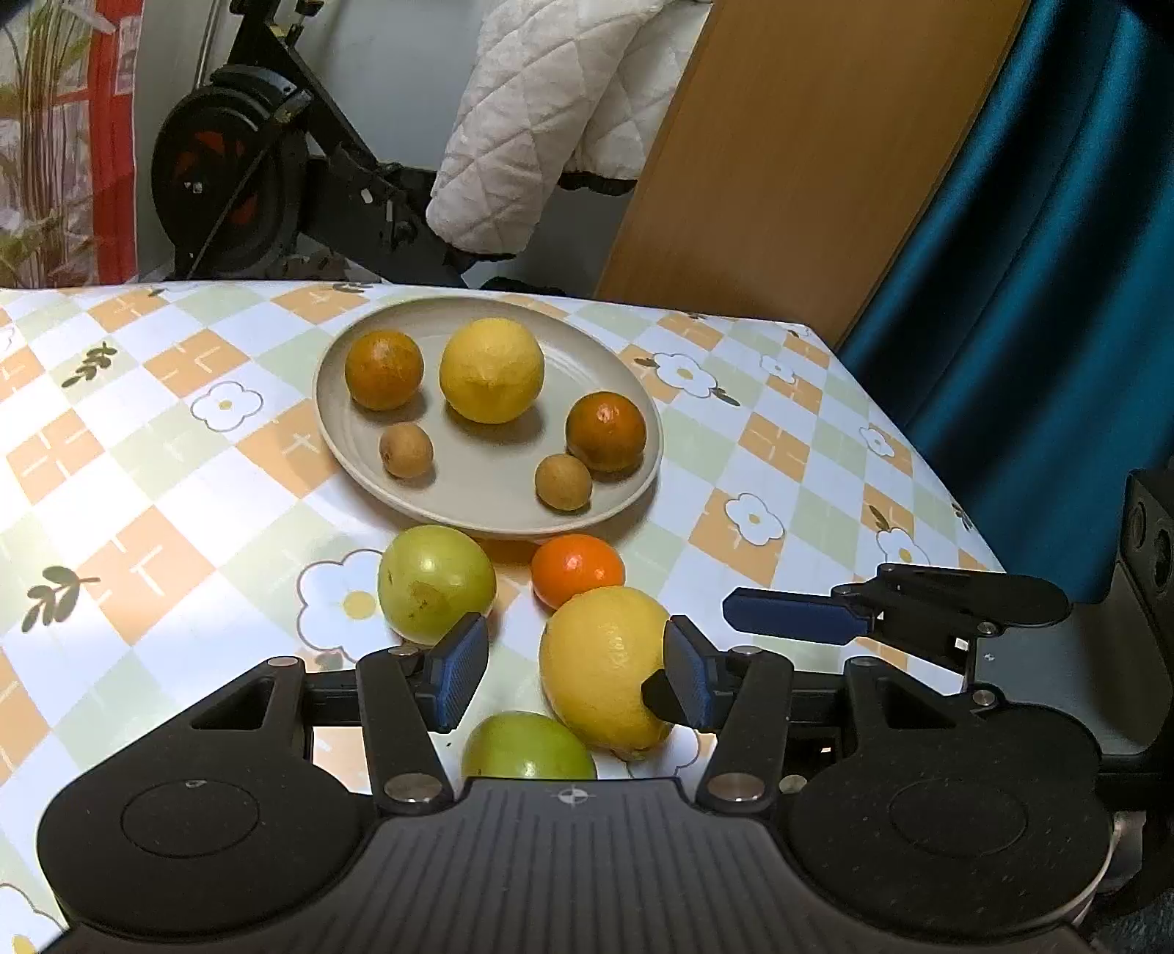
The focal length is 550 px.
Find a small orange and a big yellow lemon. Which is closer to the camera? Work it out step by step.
Small orange: pixel (572, 564), depth ≈ 23.0 cm
Big yellow lemon: pixel (491, 365), depth ≈ 26.6 cm
Depths: 23.0 < 26.6
Answer: small orange
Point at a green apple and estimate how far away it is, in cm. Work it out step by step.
Position in the image: (438, 577)
Endpoints: (382, 610), (482, 549)
Size in the image = √((482 − 382)² + (610 − 549)²) = 117 px
True size ≈ 4.5 cm
Distance from the camera = focal length × true size ÷ size in the image = 550 × 4.5 ÷ 117 = 21.2 cm
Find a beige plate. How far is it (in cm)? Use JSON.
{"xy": [478, 488], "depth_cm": 27.5}
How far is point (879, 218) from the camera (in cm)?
50.0
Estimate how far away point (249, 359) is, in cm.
29.0
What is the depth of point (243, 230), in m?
0.924
